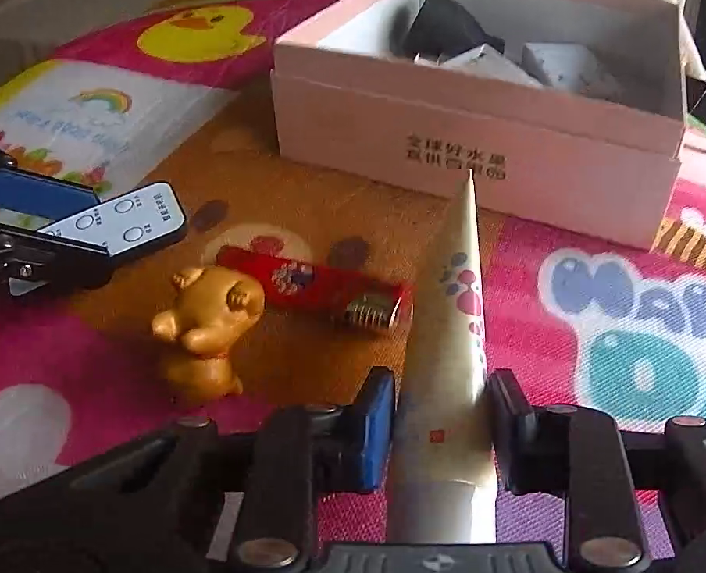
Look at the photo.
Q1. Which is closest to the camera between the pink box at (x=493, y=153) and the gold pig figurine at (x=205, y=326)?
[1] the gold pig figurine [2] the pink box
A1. 1

